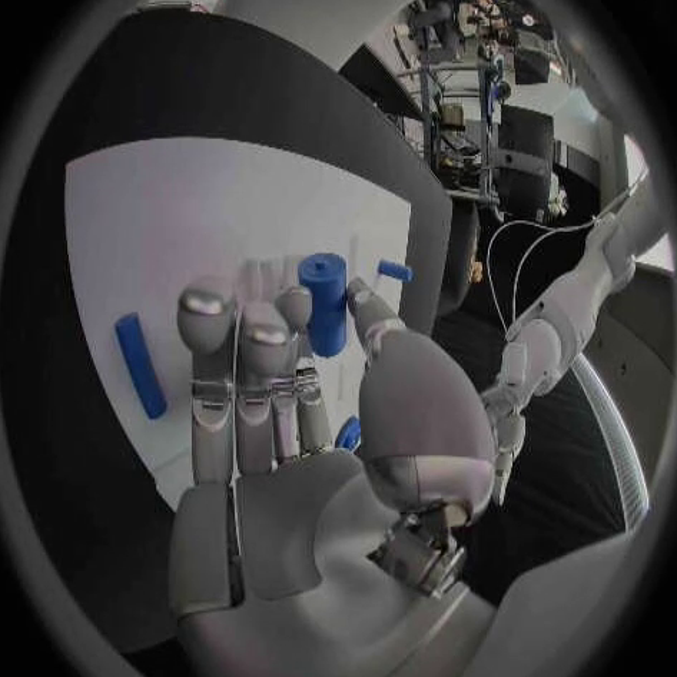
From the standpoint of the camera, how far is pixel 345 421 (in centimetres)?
29.8

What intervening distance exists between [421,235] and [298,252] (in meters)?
0.312

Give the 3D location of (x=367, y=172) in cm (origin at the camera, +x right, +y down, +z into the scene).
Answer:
(3.4, -15.2, 18.7)

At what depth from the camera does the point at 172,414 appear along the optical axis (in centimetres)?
10.1

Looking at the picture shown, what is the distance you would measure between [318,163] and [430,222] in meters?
0.345

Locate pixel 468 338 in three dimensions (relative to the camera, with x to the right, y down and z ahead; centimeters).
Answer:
(144.8, -0.2, 185.1)

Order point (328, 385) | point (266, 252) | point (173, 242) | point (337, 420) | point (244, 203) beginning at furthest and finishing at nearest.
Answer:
point (337, 420) > point (328, 385) > point (266, 252) > point (244, 203) > point (173, 242)

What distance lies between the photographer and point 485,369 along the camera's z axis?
1433mm

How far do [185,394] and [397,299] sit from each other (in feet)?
1.046

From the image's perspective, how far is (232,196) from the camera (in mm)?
98

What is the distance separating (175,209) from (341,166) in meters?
0.148

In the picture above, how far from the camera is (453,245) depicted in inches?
44.75

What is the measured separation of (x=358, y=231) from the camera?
7.68 inches

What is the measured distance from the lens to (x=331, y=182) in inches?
5.97

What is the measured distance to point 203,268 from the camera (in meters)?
0.098

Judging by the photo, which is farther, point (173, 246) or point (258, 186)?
point (258, 186)

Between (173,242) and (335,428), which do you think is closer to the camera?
(173,242)
